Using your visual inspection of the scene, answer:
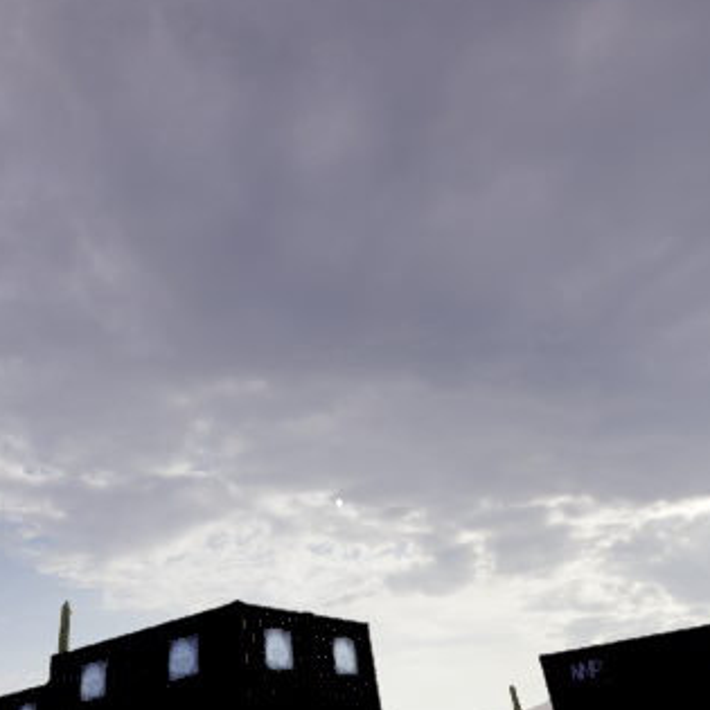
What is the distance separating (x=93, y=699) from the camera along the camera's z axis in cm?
1585

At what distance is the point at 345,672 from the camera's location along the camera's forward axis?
16.9m

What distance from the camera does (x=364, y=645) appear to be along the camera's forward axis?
1797 cm

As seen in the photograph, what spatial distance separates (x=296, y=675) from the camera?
15.5 metres

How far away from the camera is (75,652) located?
16719mm

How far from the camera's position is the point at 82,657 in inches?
652

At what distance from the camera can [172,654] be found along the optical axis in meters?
15.1

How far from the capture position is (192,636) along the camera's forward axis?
15.0 metres
